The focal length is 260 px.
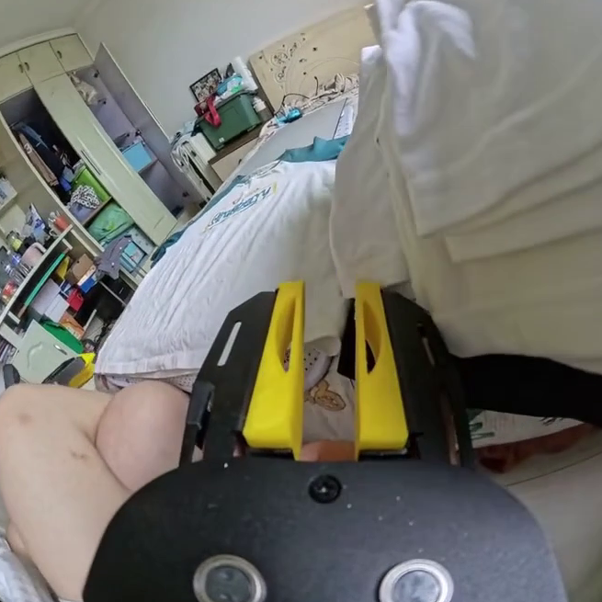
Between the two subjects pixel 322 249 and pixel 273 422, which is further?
pixel 322 249

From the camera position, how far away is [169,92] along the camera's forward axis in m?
1.91

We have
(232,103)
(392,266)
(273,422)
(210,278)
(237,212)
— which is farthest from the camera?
(232,103)

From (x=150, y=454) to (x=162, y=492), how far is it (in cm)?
32.4

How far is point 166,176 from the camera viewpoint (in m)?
2.69

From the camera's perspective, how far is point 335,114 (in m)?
0.99

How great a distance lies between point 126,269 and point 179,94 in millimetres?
1784

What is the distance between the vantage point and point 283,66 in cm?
166.0

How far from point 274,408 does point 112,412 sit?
0.38m

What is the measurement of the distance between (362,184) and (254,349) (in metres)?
0.17

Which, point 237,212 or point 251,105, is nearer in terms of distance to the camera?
point 237,212

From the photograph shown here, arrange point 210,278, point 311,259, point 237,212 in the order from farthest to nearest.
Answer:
point 237,212, point 210,278, point 311,259

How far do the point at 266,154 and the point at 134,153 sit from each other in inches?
92.65

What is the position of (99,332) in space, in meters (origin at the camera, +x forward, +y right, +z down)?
(2.259, -2.100, 0.345)

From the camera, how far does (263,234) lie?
455 millimetres

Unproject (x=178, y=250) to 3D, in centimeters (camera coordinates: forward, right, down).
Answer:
(68.3, -34.7, -13.7)

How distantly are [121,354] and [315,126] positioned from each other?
3.558ft

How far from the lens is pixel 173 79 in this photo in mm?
1809

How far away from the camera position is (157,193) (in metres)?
2.69

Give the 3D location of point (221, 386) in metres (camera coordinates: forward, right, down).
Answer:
(0.075, -0.024, 0.026)

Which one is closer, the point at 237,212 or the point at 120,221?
the point at 237,212

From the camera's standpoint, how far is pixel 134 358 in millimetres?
431

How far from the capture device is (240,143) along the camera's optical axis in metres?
1.84
